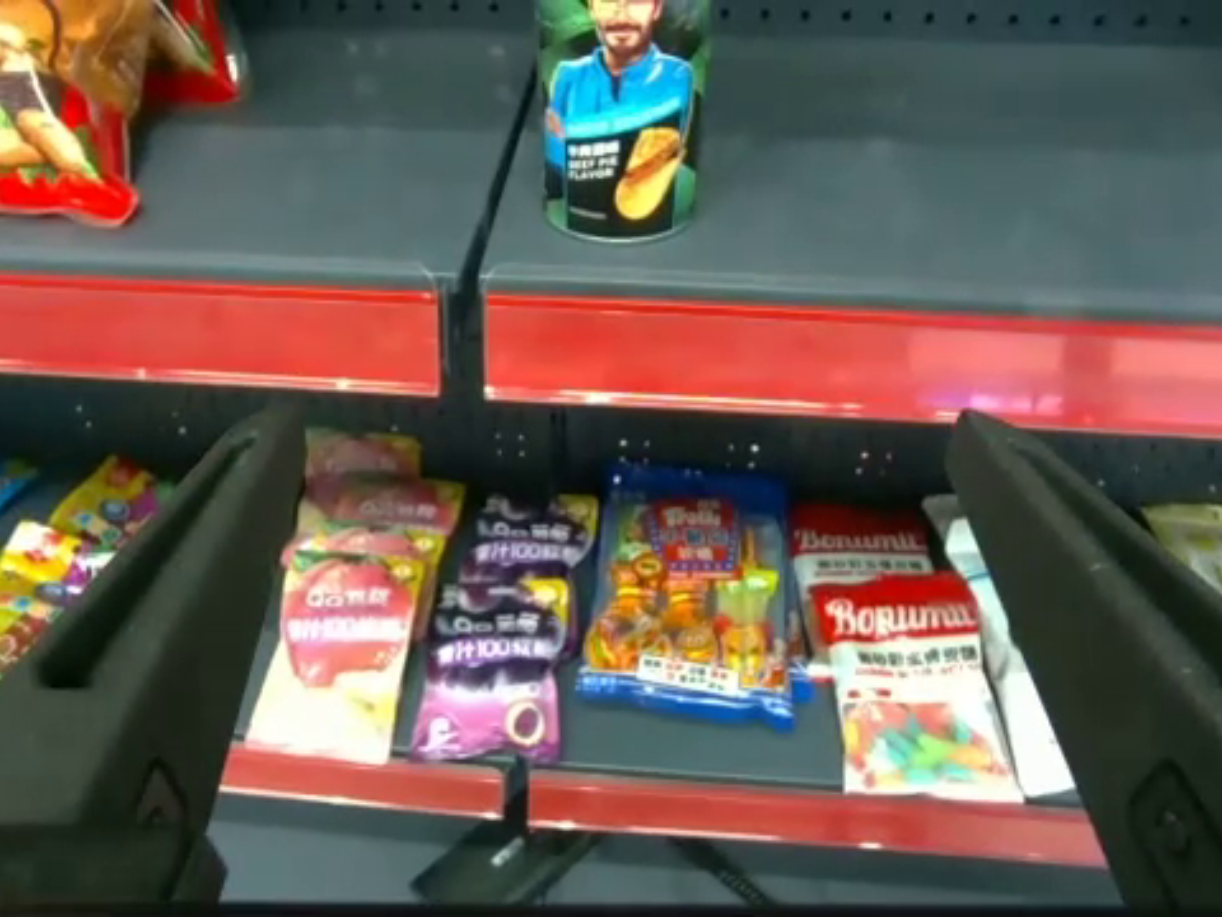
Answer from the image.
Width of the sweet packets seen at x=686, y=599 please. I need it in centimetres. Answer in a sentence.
The width across the sweet packets seen at x=686, y=599 works out to 15.5 cm.
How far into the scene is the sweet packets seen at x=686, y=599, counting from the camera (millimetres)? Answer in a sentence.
In this image, the depth of the sweet packets seen at x=686, y=599 is roughly 669 mm.
